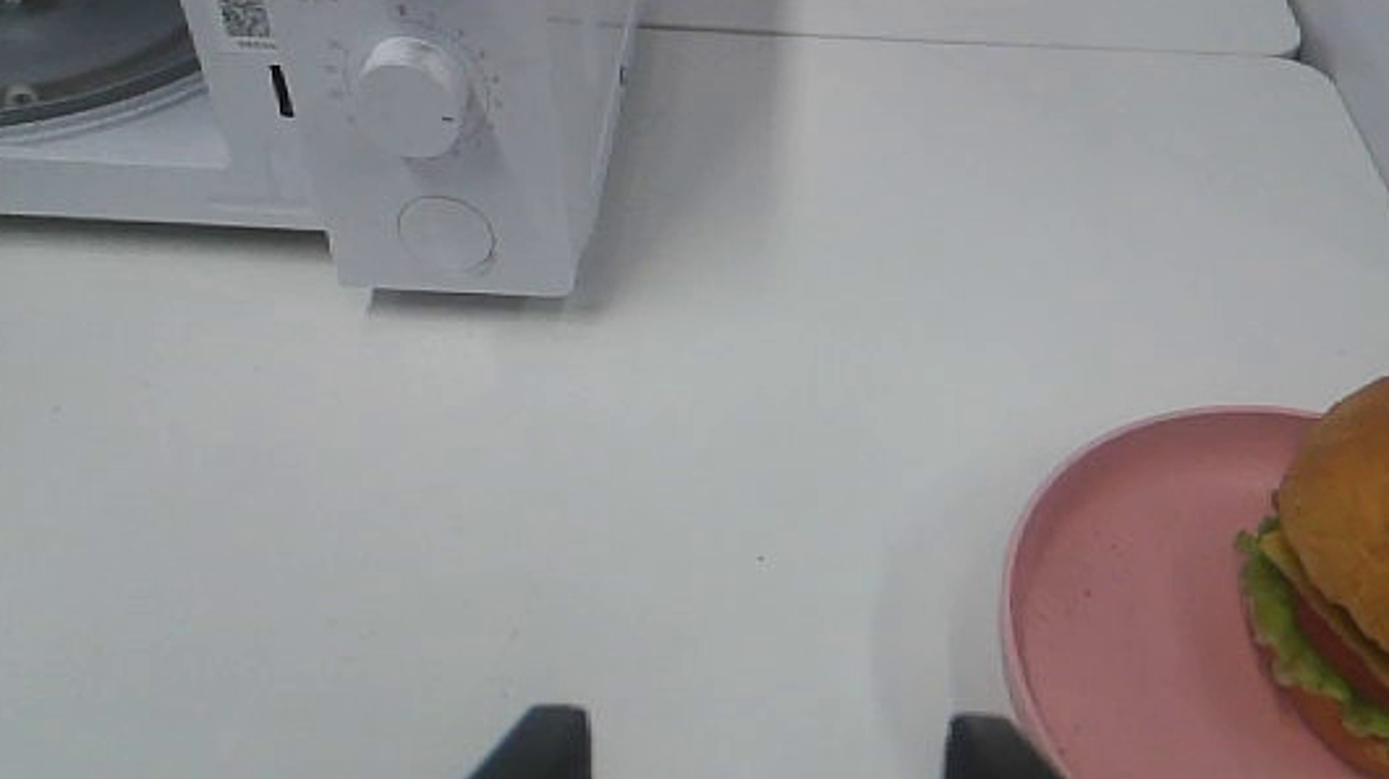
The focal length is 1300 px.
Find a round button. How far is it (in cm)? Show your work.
Pixel: (443, 228)
Edge pixels: (398, 221), (491, 245)
Apparent size = √((491 - 398)² + (245 - 221)²) = 96 px
Real size ≈ 3.3 cm
Distance from the camera = focal length × real size / apparent size = 1300 × 3.3 / 96 = 44.7 cm
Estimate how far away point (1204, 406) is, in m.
0.48
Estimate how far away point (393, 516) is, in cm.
43.5
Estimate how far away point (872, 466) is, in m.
0.46
